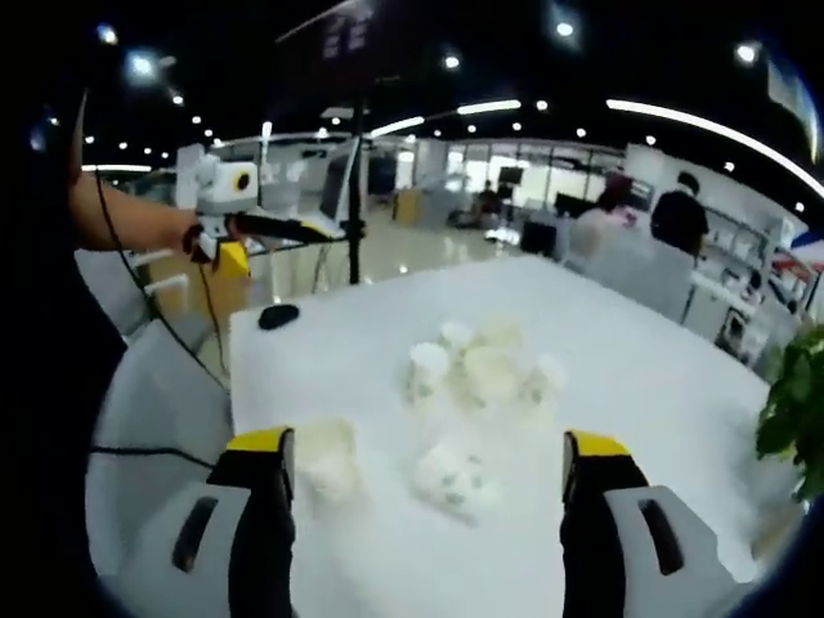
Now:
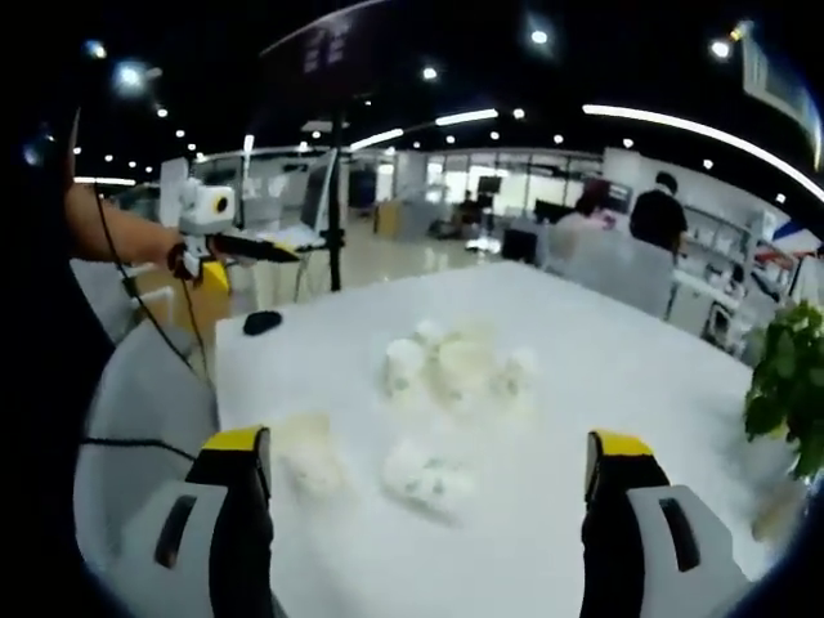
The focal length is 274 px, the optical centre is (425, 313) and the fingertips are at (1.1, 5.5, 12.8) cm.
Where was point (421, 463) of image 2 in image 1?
[443, 472]
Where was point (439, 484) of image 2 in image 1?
[460, 493]
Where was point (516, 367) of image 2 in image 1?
[542, 377]
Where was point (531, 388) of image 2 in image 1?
[554, 396]
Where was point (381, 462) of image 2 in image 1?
[403, 470]
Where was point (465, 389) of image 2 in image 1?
[489, 397]
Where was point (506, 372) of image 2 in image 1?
[531, 381]
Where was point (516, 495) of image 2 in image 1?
[535, 505]
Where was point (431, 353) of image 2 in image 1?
[457, 358]
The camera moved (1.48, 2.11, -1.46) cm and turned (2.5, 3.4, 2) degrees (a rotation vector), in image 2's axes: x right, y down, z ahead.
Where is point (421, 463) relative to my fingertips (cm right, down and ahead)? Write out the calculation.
In image 1: (443, 472)
Lens distortion: too large to triangulate
Depth ≈ 28.7 cm
Right of the camera ≈ -0.4 cm
Down from the camera ≈ 17.6 cm
Offset = (right, down, depth) - fingertips = (-0.4, 17.6, 28.7) - (1.1, 5.5, 12.8) = (-1.5, 12.1, 15.9) cm
Would the fingertips close on that exact spot? no
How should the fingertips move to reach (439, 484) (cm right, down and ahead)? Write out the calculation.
In image 1: (460, 493)
Lens distortion: too large to triangulate
Depth ≈ 26.1 cm
Right of the camera ≈ 1.5 cm
Down from the camera ≈ 19.1 cm
Offset = (right, down, depth) - fingertips = (1.5, 19.1, 26.1) - (1.1, 5.5, 12.8) = (0.4, 13.6, 13.3) cm
Would the fingertips close on that exact spot? no
